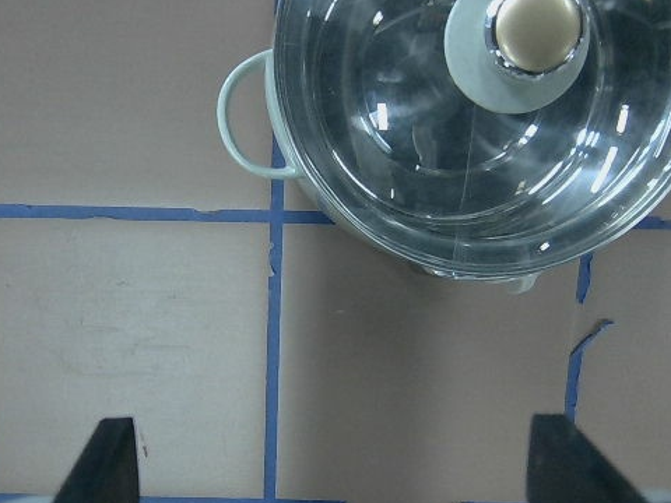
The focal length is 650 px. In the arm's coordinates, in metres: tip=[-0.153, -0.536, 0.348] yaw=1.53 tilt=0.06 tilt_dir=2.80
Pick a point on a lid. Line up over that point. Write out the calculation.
Lid: pixel (494, 102)
Spot straight below the gripper: (301, 259)
Error right in the picture ≈ 0.091 m
Error up in the picture ≈ 0.097 m
Picture right, in the arm's axes = (cos(yaw), sin(yaw)) = (cos(1.53), sin(1.53)) = (0.041, 0.999)
Picture up, in the arm's axes = (-sin(yaw), cos(yaw)) = (-0.999, 0.041)
Move = error right * picture right + error up * picture up = 0.091 * (0.041, 0.999) + 0.097 * (-0.999, 0.041) = (-0.093, 0.095) m
Goal = tip + move = (-0.153, -0.536) + (-0.093, 0.095) = (-0.246, -0.441) m
Length of the move = sqrt((-0.093)^2 + 0.095^2) = 0.133 m
Lined up before moving (within 0.02 m)? 0.133 >= 0.02, so no
